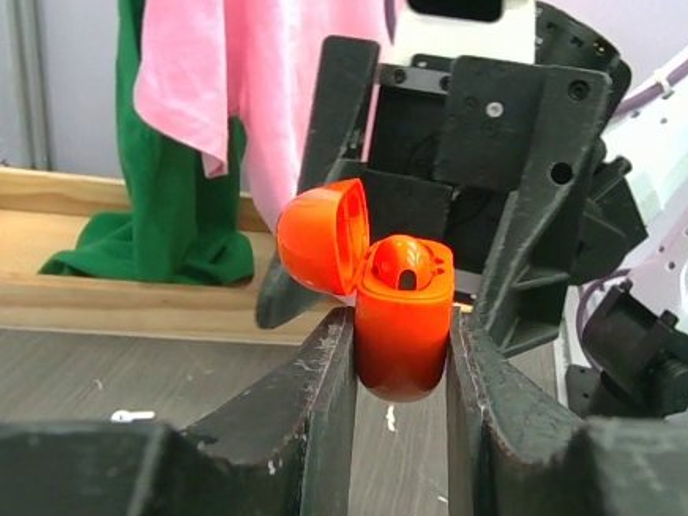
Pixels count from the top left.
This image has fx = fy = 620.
How far off is the spot at [104, 325] from whoever took this picture?
[a] 264.4 centimetres
[b] 124.6 centimetres
[c] 58.8 centimetres
[d] 27.7 centimetres
[c] 58.8 centimetres
please estimate depth for the spot at [210, 370]
[a] 116.8 centimetres
[b] 56.5 centimetres
[b] 56.5 centimetres
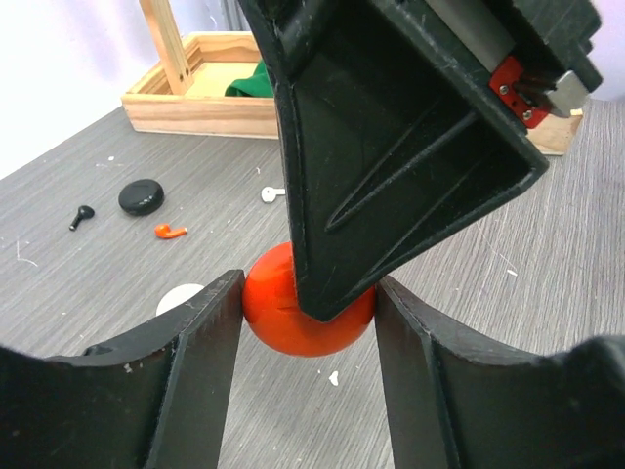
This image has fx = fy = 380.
How far off is the spot at [208, 370] from whoever took this picture?
[a] 9.8 centimetres
[b] 4.8 centimetres
[a] 9.8 centimetres
please estimate depth for the spot at [20, 118]
[a] 28.4 centimetres
[b] 15.5 centimetres
[c] 52.0 centimetres
[d] 8.5 centimetres
[c] 52.0 centimetres
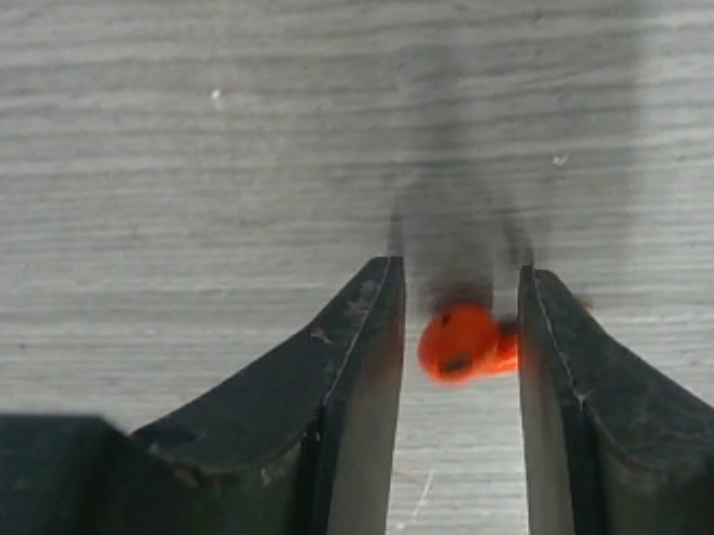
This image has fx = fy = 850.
How far off is the spot at [436, 117] from whoever took this picture?
[a] 13.8 centimetres
[b] 19.7 centimetres
[a] 13.8 centimetres
please estimate depth for the spot at [324, 389]
[a] 15.6 centimetres
[b] 9.0 centimetres
[b] 9.0 centimetres
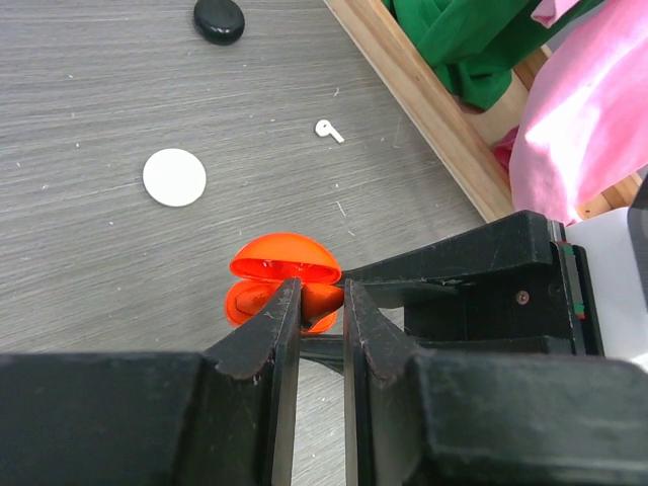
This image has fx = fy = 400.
How far off is the spot at [208, 149] from whoever took this picture?
[a] 21.8 centimetres
[b] 35.9 centimetres
[c] 13.2 centimetres
[b] 35.9 centimetres
please estimate depth for the spot at [71, 36]
[a] 33.7 centimetres
[b] 73.9 centimetres
[a] 33.7 centimetres
